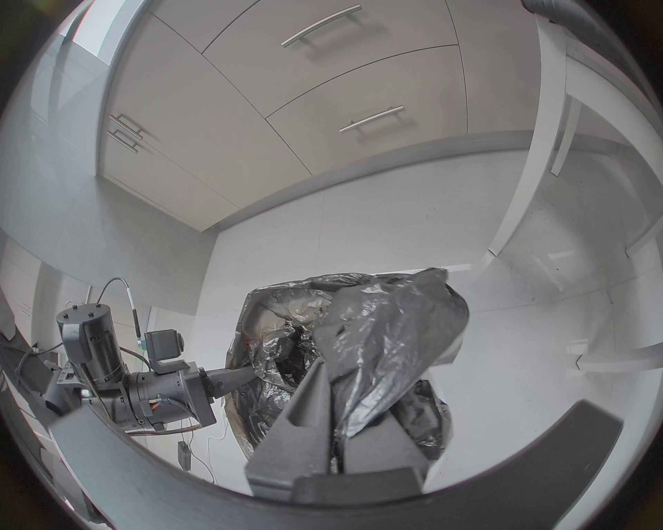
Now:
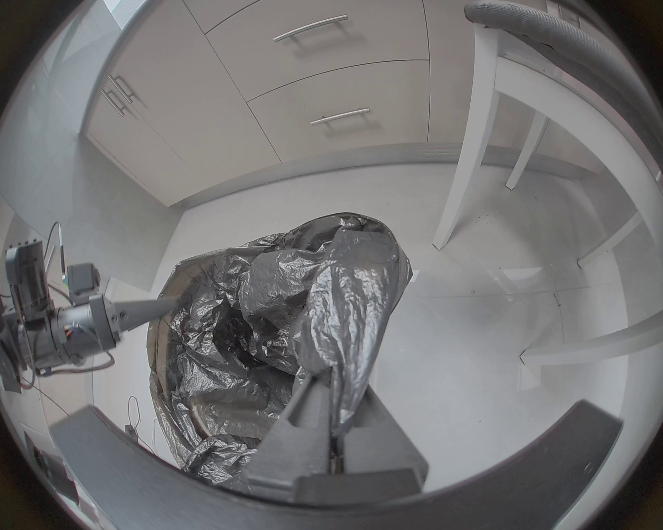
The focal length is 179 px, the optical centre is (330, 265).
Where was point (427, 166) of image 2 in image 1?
[467, 158]
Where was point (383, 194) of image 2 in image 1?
[427, 196]
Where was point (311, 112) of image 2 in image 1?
[338, 119]
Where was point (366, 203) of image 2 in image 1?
[410, 209]
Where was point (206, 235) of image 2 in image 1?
[245, 257]
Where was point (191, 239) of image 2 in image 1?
[230, 262]
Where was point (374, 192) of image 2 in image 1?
[417, 196]
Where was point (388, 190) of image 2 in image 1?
[432, 192]
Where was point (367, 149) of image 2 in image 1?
[402, 148]
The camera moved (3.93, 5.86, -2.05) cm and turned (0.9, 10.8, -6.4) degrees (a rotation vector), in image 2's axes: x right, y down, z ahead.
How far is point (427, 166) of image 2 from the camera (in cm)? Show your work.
In image 1: (467, 158)
Lens distortion: too large to triangulate
Depth by eye: about 50.7 cm
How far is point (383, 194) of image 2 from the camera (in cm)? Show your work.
In image 1: (427, 196)
Lens distortion: too large to triangulate
Depth by eye: about 50.5 cm
